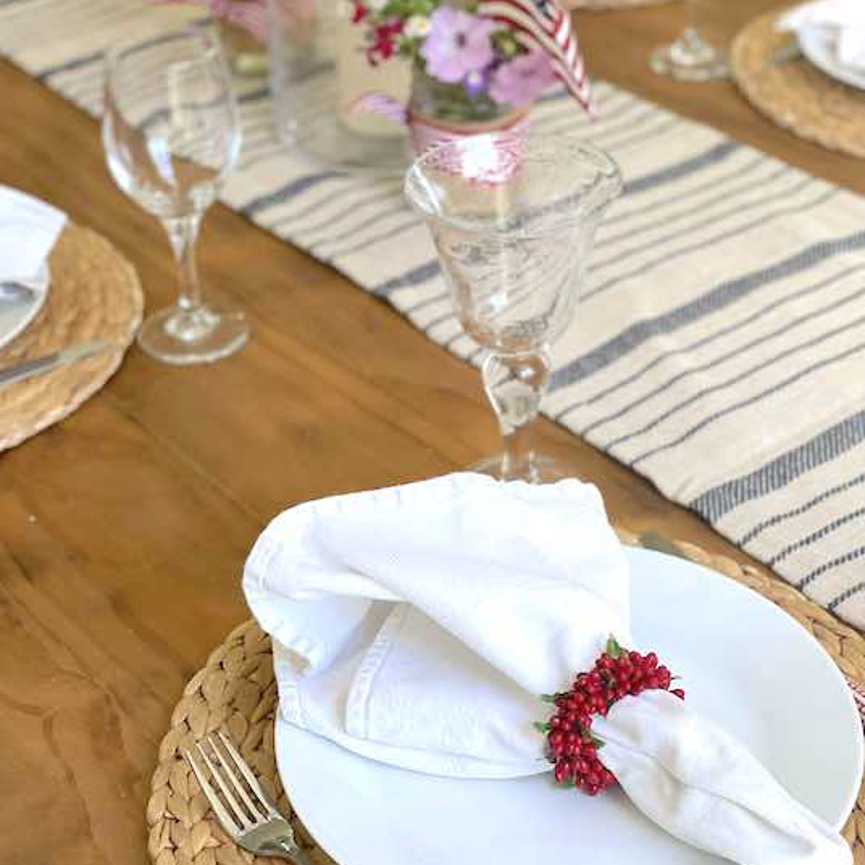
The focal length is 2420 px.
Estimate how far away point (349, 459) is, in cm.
134.2
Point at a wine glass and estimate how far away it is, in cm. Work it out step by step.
Location: (515, 262)
Opposite edges: (509, 133), (522, 478)
Apparent size = √((522 − 509)² + (478 − 133)²) = 345 px
Physical size ≈ 17.9 cm
Depth = focal length × physical size ÷ apparent size = 2420 × 17.9 ÷ 345 = 125.6 cm
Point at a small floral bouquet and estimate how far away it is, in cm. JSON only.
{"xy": [446, 31], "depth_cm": 148.3}
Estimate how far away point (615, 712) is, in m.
1.089
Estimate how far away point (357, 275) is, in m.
1.492
